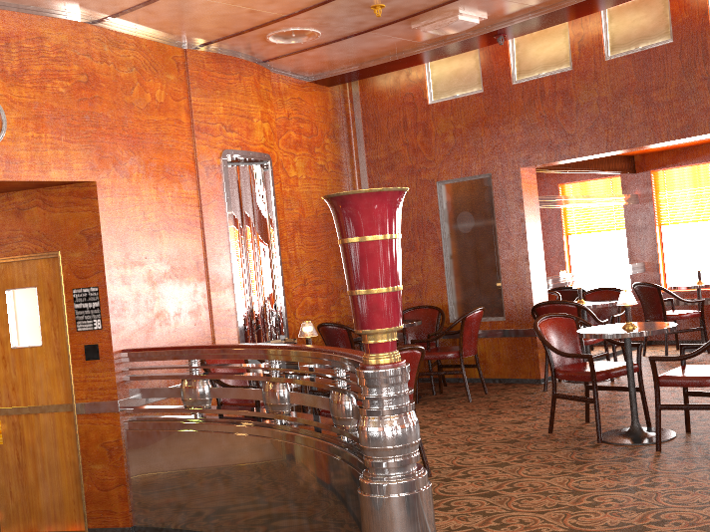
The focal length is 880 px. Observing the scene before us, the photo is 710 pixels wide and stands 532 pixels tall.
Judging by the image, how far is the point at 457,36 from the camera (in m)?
7.71

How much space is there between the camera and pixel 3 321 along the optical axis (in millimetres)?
6478

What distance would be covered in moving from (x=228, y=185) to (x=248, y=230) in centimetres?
63

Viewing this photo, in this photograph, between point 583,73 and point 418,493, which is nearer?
point 418,493

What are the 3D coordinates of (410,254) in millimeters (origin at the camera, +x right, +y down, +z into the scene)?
(578, -120, 9200)

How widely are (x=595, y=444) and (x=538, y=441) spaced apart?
1.34 ft

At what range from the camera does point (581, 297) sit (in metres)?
8.32

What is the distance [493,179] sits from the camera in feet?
27.9

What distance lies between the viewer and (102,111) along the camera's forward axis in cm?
626

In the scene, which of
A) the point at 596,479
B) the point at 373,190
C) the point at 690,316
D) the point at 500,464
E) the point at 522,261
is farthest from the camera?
the point at 690,316

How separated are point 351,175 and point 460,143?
131cm

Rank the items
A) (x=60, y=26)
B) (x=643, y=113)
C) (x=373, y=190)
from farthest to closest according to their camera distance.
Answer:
1. (x=643, y=113)
2. (x=60, y=26)
3. (x=373, y=190)

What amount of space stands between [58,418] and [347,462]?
9.26 feet

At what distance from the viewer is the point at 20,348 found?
21.1ft

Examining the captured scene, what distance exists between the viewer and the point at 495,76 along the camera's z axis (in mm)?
8413

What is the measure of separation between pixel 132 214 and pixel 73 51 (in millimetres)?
1191

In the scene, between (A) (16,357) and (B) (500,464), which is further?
(A) (16,357)

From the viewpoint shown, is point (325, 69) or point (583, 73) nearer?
point (583, 73)

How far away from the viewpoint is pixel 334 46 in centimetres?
769

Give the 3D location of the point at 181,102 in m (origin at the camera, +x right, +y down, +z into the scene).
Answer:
(-1.37, -1.30, 7.05)

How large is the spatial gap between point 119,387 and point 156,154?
5.80 ft

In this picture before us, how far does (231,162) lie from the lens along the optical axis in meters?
7.78

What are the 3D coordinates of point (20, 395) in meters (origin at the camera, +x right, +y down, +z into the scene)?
(-2.41, 0.93, 6.46)
